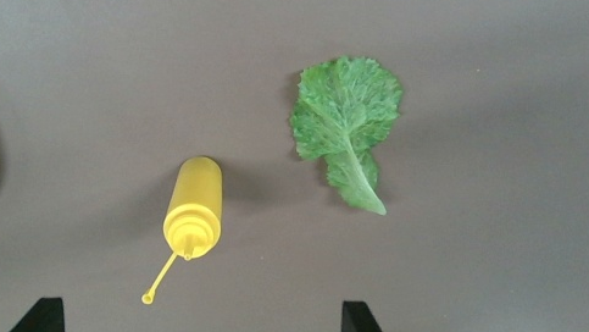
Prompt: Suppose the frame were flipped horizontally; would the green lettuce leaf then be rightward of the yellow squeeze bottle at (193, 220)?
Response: no

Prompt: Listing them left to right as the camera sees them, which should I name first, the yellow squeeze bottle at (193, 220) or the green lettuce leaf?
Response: the yellow squeeze bottle

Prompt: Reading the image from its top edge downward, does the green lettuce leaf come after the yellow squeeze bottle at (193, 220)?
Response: no

